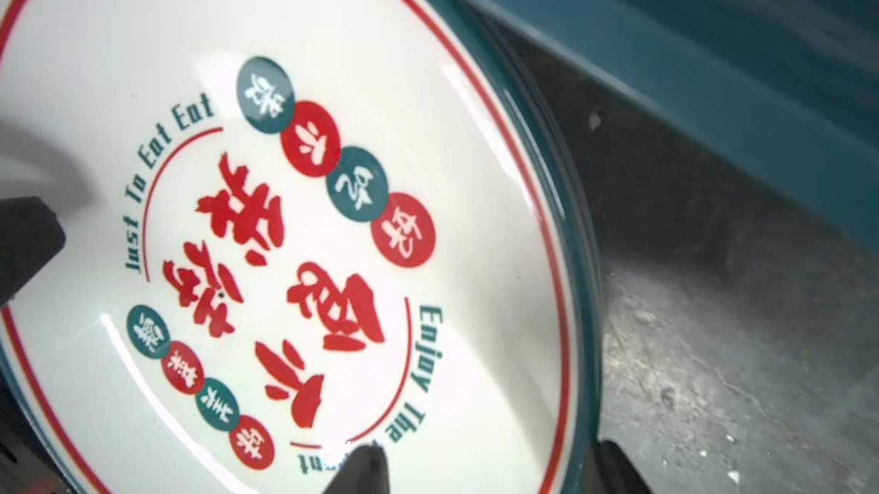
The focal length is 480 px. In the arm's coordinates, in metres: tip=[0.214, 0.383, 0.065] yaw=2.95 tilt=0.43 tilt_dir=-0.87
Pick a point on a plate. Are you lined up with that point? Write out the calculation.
Plate: pixel (323, 276)
Spot straight below the gripper: (509, 393)
Gap right in the image ≈ -0.056 m
Gap up in the image ≈ 0.019 m
Image right, in the arm's axes = (cos(yaw), sin(yaw)) = (cos(2.95), sin(2.95)) = (-0.982, 0.190)
Image up, in the arm's axes = (-sin(yaw), cos(yaw)) = (-0.190, -0.982)
Move = gap right * image right + gap up * image up = -0.056 * (-0.982, 0.190) + 0.019 * (-0.190, -0.982) = (0.051, -0.029) m
New position = tip + move = (0.214, 0.383) + (0.051, -0.029) = (0.265, 0.354) m
Distance to move = sqrt(0.051^2 + (-0.029)^2) = 0.059 m
Lined up (within 0.02 m)? 0.059 >= 0.02, so no
